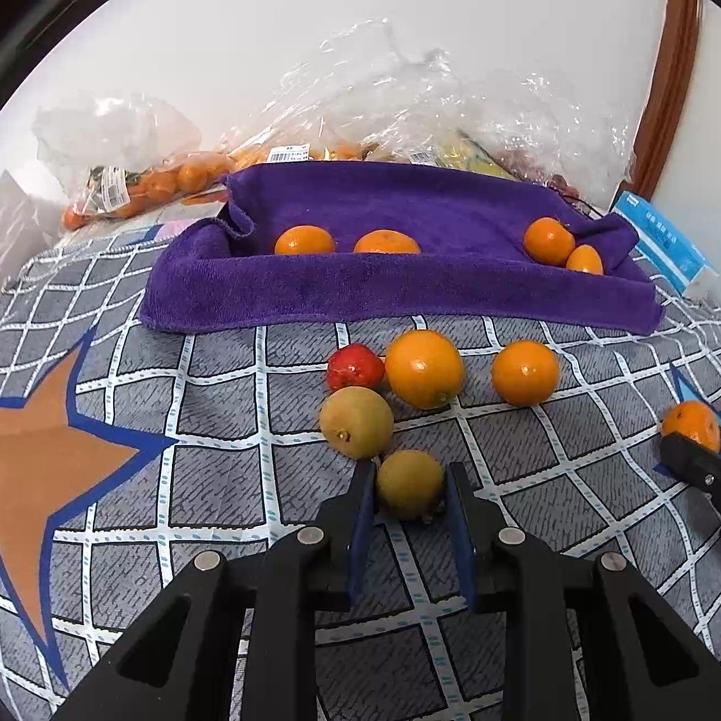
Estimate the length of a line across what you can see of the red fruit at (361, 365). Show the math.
True span: about 2.3 cm
Endpoints: (326, 367), (383, 365)
Apparent span = sqrt((383 - 326)^2 + (367 - 365)^2) = 57 px
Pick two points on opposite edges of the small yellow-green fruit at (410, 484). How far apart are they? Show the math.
True span: about 2.5 cm
Endpoints: (410, 448), (410, 521)
Apparent span = 521 - 448 = 73 px
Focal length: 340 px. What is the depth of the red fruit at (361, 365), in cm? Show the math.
Distance from the camera = focal length * true span / apparent span = 340 * 2.3 / 57 = 13.7 cm
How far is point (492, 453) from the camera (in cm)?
14.0
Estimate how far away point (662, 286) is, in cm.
28.8
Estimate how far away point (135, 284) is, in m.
0.173
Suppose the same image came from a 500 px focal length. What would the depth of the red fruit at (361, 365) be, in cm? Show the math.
Distance from the camera = focal length * true span / apparent span = 500 * 2.3 / 57 = 20.2 cm
